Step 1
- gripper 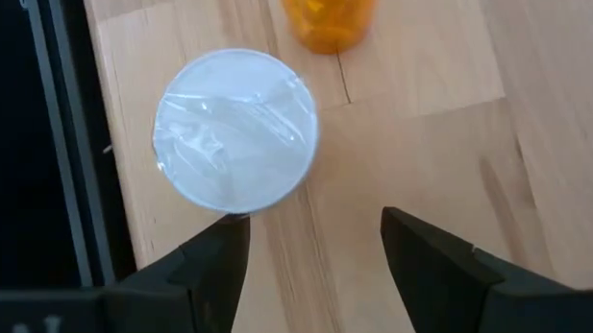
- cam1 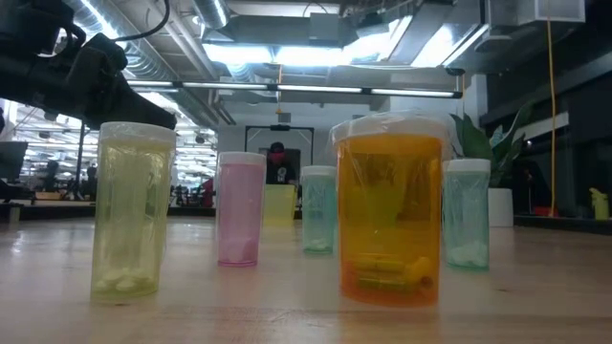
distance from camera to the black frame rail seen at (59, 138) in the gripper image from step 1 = 0.158 m
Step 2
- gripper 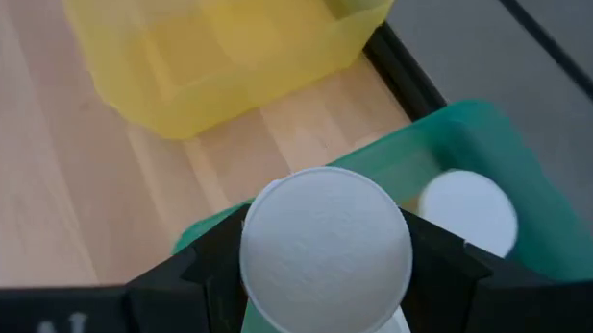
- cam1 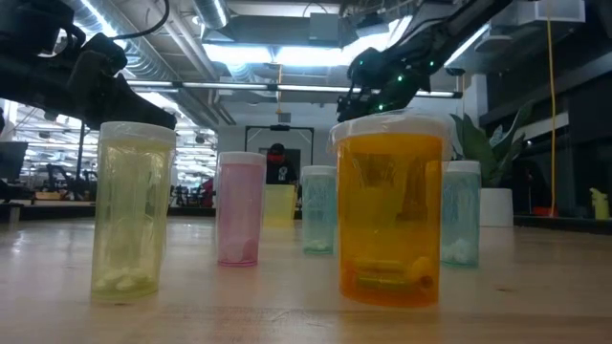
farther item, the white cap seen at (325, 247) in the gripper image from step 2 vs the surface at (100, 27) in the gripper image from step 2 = the surface at (100, 27) in the gripper image from step 2
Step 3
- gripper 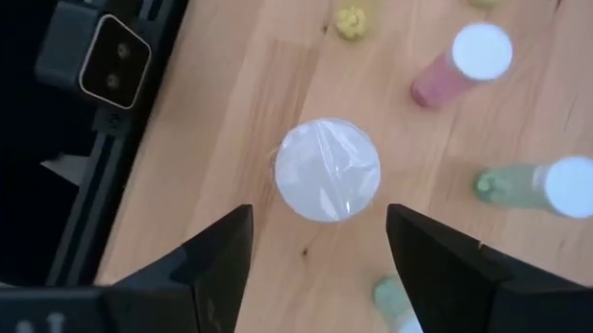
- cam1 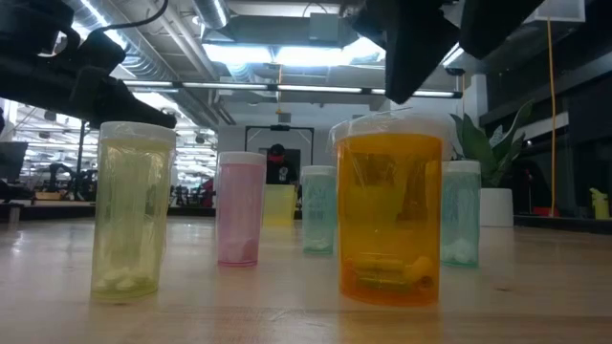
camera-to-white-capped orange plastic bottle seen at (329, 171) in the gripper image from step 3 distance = 0.132 m
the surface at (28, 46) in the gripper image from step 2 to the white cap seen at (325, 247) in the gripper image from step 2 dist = 0.298 m
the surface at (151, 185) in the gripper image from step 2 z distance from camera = 0.214 m
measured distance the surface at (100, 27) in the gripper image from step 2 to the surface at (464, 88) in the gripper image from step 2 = 0.321 m
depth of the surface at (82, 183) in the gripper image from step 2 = 0.212 m
